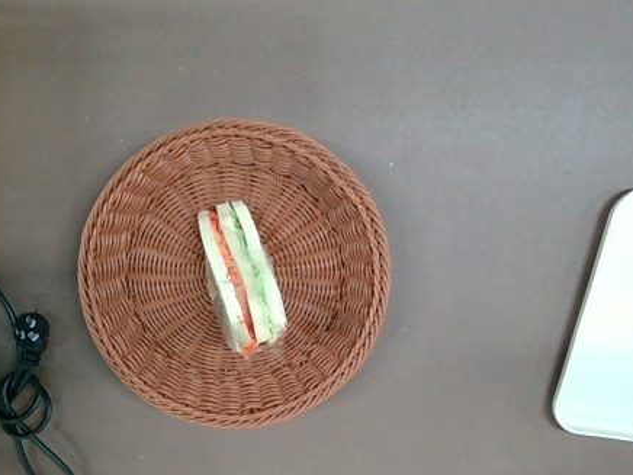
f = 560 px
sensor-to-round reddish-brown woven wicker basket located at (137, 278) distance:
22.5 in.
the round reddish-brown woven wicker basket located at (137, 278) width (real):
11.5 in.
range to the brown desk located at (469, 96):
21.2 in.
